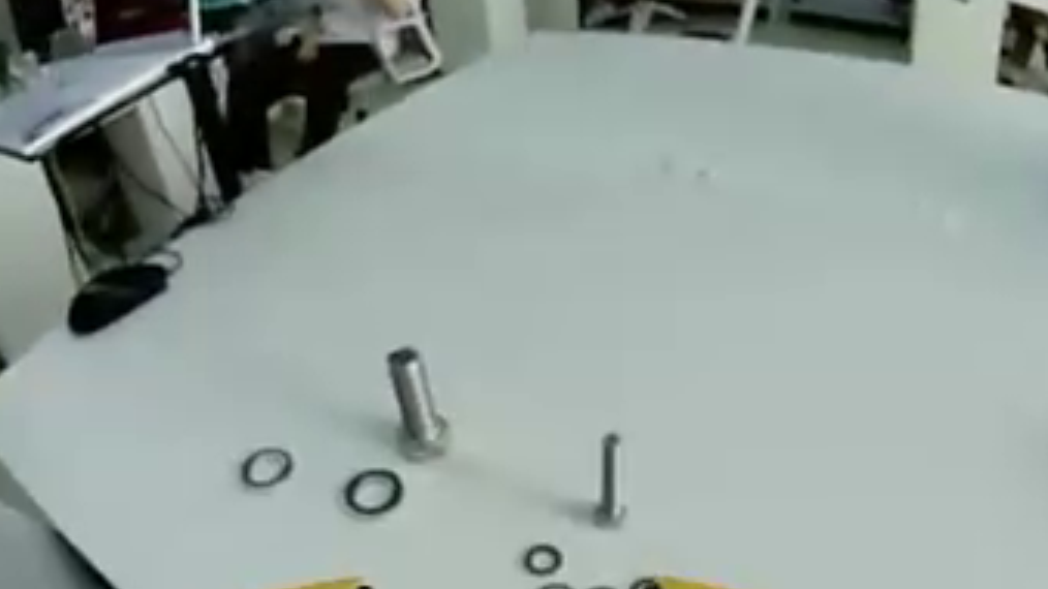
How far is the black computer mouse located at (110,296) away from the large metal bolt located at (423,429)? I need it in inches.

distance from the black computer mouse located at (110,296) to the large metal bolt located at (423,429) is roughly 14.8 inches

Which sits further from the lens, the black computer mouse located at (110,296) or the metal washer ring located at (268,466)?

Of the metal washer ring located at (268,466) and the black computer mouse located at (110,296), the more distant from the viewpoint is the black computer mouse.

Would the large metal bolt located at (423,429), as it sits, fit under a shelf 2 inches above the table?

No

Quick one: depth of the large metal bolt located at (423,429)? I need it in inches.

The range from the camera to the large metal bolt located at (423,429) is 14.2 inches.

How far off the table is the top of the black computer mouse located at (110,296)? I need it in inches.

The top of the black computer mouse located at (110,296) is 0.9 inches above the table.

